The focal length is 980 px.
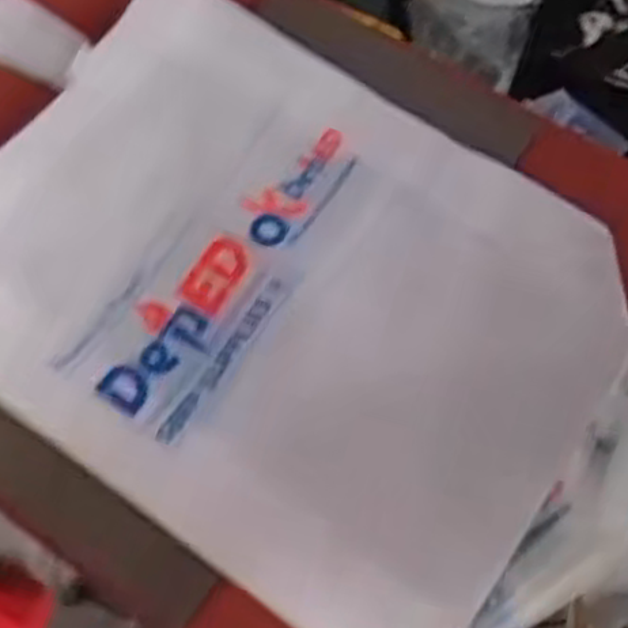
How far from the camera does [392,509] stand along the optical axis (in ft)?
1.912

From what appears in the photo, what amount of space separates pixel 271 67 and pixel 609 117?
0.644m

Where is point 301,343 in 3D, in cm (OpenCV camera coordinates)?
(-0.7, 1.7, 61.4)

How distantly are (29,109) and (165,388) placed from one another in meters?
0.258

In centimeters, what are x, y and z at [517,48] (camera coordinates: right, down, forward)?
(24.1, -31.7, 112.9)

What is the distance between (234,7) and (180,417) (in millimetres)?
275

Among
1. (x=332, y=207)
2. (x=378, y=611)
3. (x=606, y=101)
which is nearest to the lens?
(x=378, y=611)

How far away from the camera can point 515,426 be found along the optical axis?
0.582 meters

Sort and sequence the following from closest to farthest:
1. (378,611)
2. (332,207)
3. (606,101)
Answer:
1. (378,611)
2. (332,207)
3. (606,101)

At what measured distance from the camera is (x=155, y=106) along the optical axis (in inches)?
26.26

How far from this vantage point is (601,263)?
22.85 inches

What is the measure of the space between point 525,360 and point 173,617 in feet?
0.815

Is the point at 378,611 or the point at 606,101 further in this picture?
the point at 606,101

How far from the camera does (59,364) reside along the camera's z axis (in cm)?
64.2

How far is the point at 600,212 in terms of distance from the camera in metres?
0.594

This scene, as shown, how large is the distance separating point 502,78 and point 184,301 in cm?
63.0

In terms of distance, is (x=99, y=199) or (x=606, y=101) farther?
(x=606, y=101)

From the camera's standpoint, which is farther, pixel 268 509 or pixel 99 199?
pixel 99 199

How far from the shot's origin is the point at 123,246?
670 millimetres

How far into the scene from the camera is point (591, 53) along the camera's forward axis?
1.153 metres

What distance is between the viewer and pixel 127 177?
2.199 ft

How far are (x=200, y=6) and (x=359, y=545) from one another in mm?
365

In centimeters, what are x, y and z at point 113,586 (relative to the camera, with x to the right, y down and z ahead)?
(-11.3, 15.5, 60.9)
